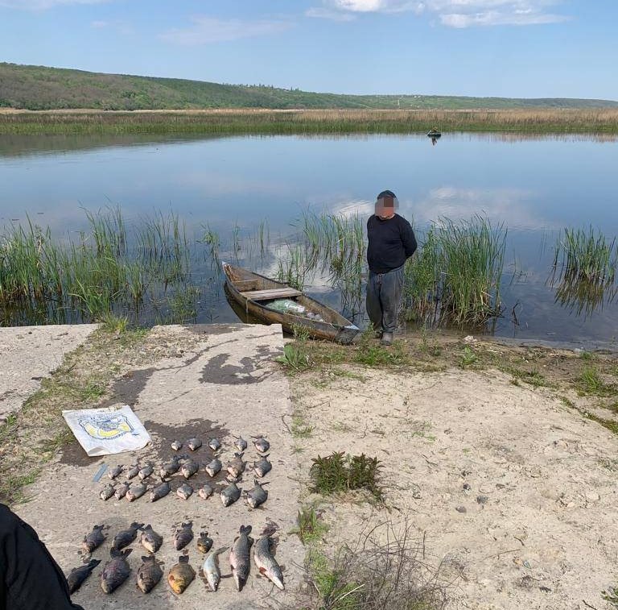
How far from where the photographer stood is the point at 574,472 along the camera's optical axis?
12.8 ft

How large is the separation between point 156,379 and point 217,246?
797cm

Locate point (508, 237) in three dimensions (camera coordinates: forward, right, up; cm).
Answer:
(1366, 515, 174)

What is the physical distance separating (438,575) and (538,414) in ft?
7.64

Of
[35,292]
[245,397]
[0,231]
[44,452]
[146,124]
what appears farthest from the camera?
[146,124]

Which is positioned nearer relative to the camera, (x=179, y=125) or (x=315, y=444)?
(x=315, y=444)

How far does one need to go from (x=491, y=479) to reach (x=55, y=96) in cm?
8205

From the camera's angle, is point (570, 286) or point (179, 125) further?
point (179, 125)

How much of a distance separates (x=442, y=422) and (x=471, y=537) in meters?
1.39

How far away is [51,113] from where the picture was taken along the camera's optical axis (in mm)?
53031

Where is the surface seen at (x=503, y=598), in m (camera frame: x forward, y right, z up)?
(2.84, 1.04, -1.56)

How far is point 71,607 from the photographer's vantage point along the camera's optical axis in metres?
1.43

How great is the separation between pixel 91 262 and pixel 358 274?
198 inches

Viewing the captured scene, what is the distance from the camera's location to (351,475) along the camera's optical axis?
367cm

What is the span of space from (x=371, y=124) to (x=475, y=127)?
867 centimetres

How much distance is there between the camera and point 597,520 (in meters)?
3.41

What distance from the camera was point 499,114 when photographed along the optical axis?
4691 cm

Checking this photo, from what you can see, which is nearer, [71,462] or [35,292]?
[71,462]

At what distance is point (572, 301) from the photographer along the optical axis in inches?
388

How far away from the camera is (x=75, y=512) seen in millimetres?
3342

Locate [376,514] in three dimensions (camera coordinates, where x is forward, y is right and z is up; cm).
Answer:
(344, 44, -136)

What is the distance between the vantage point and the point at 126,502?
11.4ft

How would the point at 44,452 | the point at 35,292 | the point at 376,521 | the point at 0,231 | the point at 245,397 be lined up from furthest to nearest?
1. the point at 0,231
2. the point at 35,292
3. the point at 245,397
4. the point at 44,452
5. the point at 376,521
